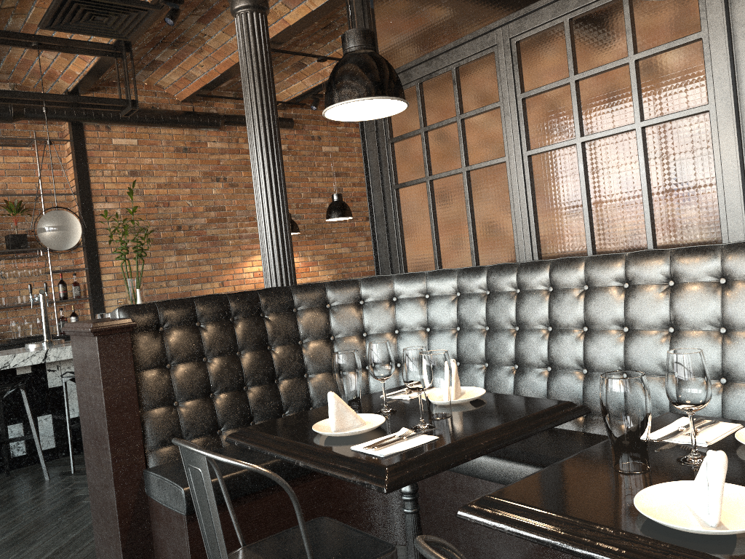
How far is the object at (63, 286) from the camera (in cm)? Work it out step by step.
Endpoints: (61, 273), (63, 300)
Physical size ≈ 29.6 cm
Size in pixels = sqrt((63 - 61)^2 + (300 - 273)^2) = 27 px
Focal length ≈ 650 px
Depth = focal length * physical size / size in pixels = 650 * 29.6 / 27 = 712.6 cm
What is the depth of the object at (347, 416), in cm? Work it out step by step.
Endpoints: (327, 393), (385, 421)
Physical size ≈ 20.2 cm
Size in pixels = sqrt((385 - 327)^2 + (421 - 393)^2) = 64 px
Depth = focal length * physical size / size in pixels = 650 * 20.2 / 64 = 205.2 cm
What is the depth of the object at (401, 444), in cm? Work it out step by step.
Endpoints: (350, 449), (438, 437)
Physical size ≈ 25.1 cm
Size in pixels = sqrt((438 - 350)^2 + (449 - 437)^2) = 89 px
Depth = focal length * physical size / size in pixels = 650 * 25.1 / 89 = 183.3 cm
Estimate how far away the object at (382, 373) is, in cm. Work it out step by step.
Endpoints: (380, 340), (385, 418)
Physical size ≈ 26.9 cm
Size in pixels = sqrt((385 - 380)^2 + (418 - 340)^2) = 78 px
Depth = focal length * physical size / size in pixels = 650 * 26.9 / 78 = 224.2 cm
